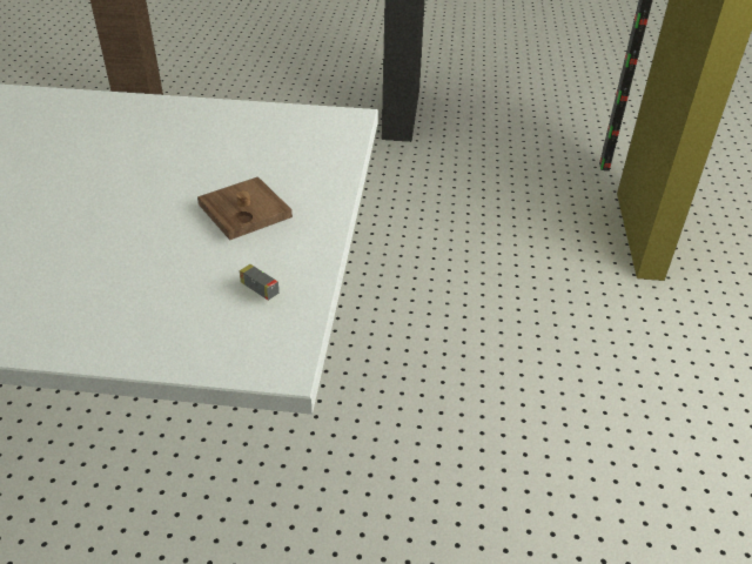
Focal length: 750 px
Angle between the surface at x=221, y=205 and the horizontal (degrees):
0
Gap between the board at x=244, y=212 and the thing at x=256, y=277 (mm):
85
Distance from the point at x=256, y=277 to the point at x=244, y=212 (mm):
158
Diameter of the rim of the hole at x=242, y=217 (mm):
30
